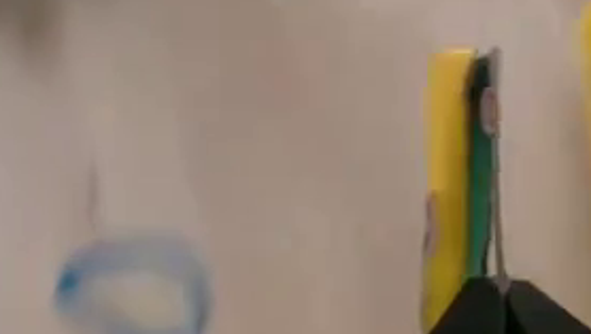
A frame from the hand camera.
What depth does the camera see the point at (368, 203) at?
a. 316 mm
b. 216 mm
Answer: a. 316 mm
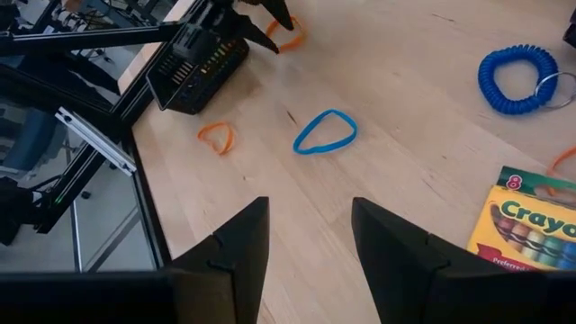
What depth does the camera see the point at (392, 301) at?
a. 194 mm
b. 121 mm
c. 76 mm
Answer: c. 76 mm
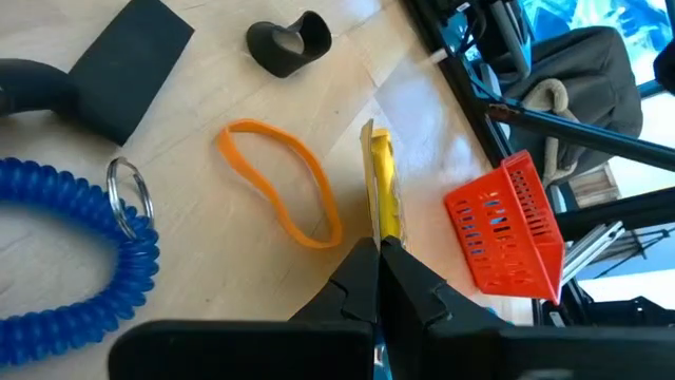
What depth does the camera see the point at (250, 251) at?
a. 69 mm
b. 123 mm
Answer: b. 123 mm
